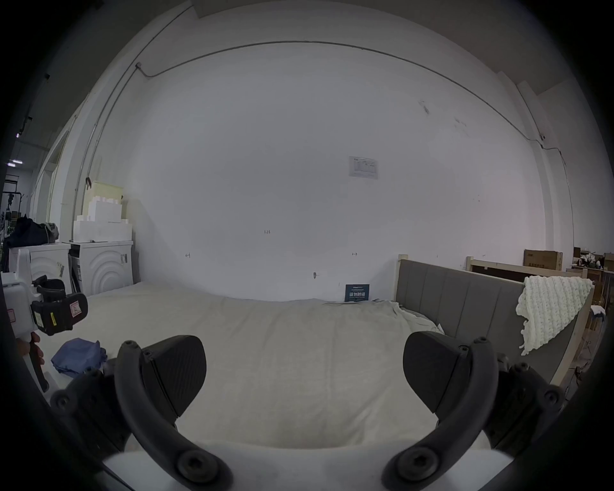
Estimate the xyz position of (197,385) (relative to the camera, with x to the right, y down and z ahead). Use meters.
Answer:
(-0.057, 0.073, 0.065)

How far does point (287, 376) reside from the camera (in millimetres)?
452

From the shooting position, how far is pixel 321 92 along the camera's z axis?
3.883 feet

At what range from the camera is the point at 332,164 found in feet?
3.973

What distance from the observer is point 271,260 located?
1224 millimetres

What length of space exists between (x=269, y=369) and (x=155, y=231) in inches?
57.98

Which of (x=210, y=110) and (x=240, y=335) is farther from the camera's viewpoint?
(x=210, y=110)

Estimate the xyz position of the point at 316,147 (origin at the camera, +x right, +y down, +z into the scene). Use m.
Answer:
(0.066, -0.722, 1.203)

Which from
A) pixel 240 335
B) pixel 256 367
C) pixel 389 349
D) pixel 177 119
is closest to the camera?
pixel 256 367

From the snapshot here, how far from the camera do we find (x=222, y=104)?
3.841 ft

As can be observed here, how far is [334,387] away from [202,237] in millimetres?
1259

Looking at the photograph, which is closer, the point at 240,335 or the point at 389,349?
the point at 389,349

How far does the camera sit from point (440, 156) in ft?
3.968

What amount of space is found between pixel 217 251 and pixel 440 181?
6.184 ft

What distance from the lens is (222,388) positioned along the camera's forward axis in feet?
1.179

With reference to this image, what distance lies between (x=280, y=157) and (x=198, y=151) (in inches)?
27.88

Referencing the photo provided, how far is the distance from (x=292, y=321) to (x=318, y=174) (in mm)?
963

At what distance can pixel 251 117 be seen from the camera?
46.61 inches

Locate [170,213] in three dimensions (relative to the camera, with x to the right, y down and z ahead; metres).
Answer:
(-1.117, -0.267, 1.198)

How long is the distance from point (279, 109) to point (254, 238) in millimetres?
1054

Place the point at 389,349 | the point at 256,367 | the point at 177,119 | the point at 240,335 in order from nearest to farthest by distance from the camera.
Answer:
the point at 256,367 → the point at 389,349 → the point at 240,335 → the point at 177,119

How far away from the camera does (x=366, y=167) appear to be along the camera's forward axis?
3.990 feet

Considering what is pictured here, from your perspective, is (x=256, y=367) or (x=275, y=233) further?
(x=275, y=233)
